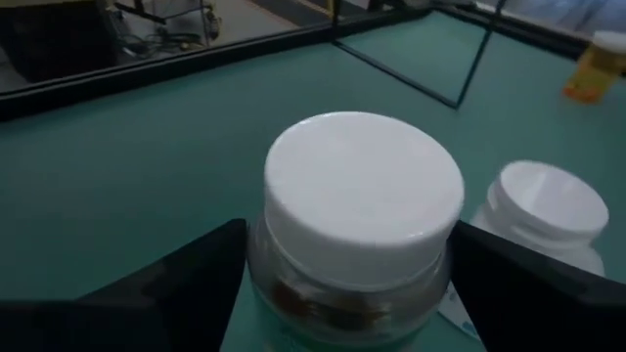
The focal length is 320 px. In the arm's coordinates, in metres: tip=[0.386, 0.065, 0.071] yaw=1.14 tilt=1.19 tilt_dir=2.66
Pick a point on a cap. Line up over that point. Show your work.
Cap: pixel (357, 186)
Going straight down, the gripper lands at: (344, 234)
Offset right in the picture ≈ -0.003 m
Offset up in the picture ≈ -0.012 m, after correcting for the viewing angle (in raw pixels, the point is above the landing spot)
Picture right, in the arm's axes = (cos(yaw), sin(yaw)) = (cos(1.14), sin(1.14)) = (0.418, 0.909)
Picture up, in the arm's axes = (-sin(yaw), cos(yaw)) = (-0.909, 0.418)
Move = offset right * picture right + offset up * picture up = -0.003 * (0.418, 0.909) + (-0.012) * (-0.909, 0.418) = (0.010, -0.008) m
Target = tip + move = (0.386, 0.065) + (0.010, -0.008) = (0.396, 0.057) m
Distance to move = sqrt(0.010^2 + (-0.008)^2) = 0.013 m
Lined up before the move (within 0.02 m)? 0.013 < 0.02, so yes
